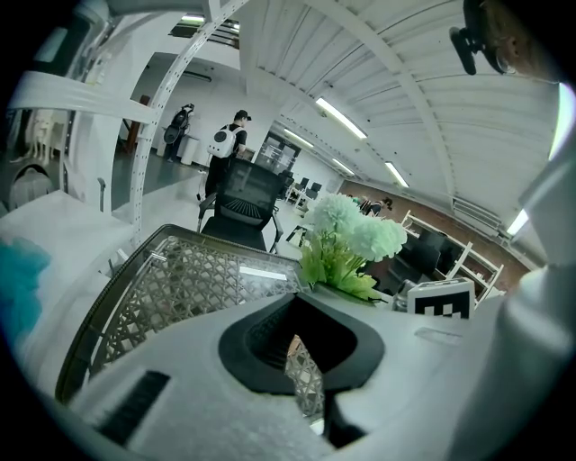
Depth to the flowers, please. 0.4 ft
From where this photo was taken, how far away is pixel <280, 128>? 13.2 ft
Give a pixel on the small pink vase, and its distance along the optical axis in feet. I don't see any small pink vase in this image.
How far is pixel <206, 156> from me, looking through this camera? 10.3 ft
